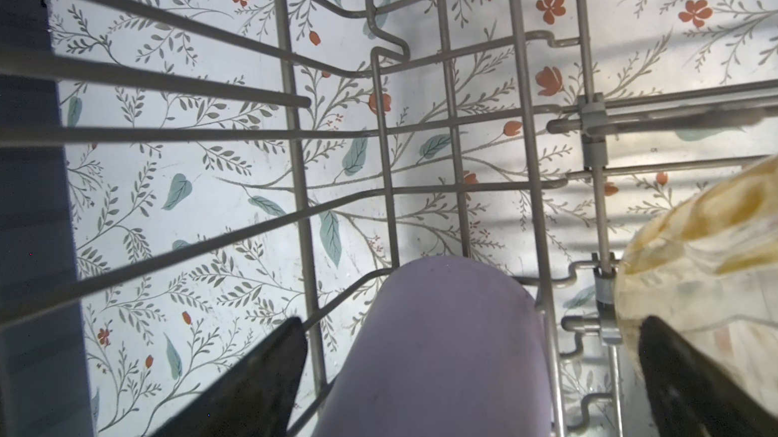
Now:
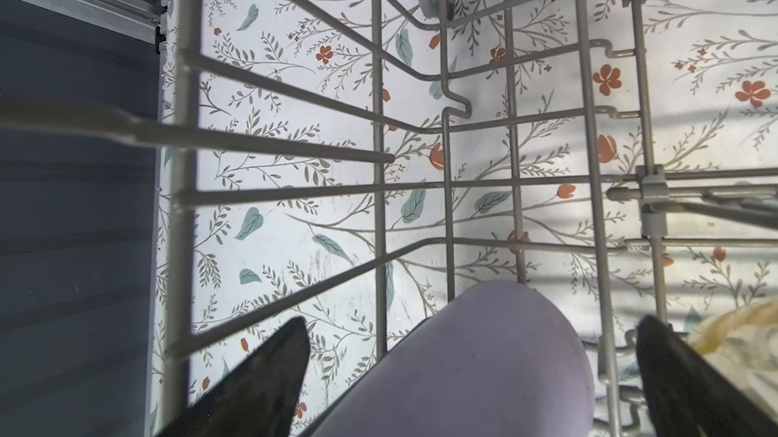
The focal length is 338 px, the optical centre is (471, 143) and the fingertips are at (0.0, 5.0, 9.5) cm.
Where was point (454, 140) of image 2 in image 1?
[392, 83]
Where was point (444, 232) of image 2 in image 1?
[383, 181]
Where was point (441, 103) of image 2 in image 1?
[373, 44]
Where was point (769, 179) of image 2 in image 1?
[708, 99]
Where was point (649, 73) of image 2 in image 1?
out of view
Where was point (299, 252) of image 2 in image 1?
[236, 216]
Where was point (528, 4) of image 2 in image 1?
out of view
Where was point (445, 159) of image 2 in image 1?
[378, 102]
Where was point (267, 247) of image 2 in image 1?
[199, 215]
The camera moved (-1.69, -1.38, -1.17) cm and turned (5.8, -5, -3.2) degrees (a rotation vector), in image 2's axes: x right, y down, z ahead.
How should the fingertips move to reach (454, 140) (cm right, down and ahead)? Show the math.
Same point in image 1: (392, 83)
Lens distortion: small
Corrected for the turn = (392, 83) rotated by (-5.8, 5, 3.2) degrees = (426, 115)
Parallax in x = 426 − 454 = -28 px
Pixels from centre = 426 − 471 = -45 px
Depth = (focal length × move right − pixels from centre × move ahead) / parallax = (338 × (-1.69) − (-45) × (-1.17)) / (-28) = (-571.22 − 52.65) / (-28) = -623.87 / (-28) = 22.3 cm
Right of the camera = (x − centre x) × depth / focal length = (454 − 471) × 22.3 / 338 = -1.1 cm
Down from the camera = (y − centre y) × depth / focal length = (140 − 143) × 22.3 / 338 = -0.2 cm
Offset = (right, down, depth) − fingertips = (-1.1, -0.2, 22.3) − (0.0, 5.0, 9.5) = (-1.1, -5.2, 12.8) cm
Between the fingers? no
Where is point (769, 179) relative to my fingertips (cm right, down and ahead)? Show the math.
Same point in image 1: (708, 99)
Lens distortion: small, but non-square pixels can throw off triangulation
Depth by eye ≈ 17.5 cm
Right of the camera ≈ 15.5 cm
Down from the camera ≈ 1.7 cm
Offset = (right, down, depth) − fingertips = (15.5, 1.7, 17.5) − (0.0, 5.0, 9.5) = (15.5, -3.3, 8.0) cm
Between the fingers? no
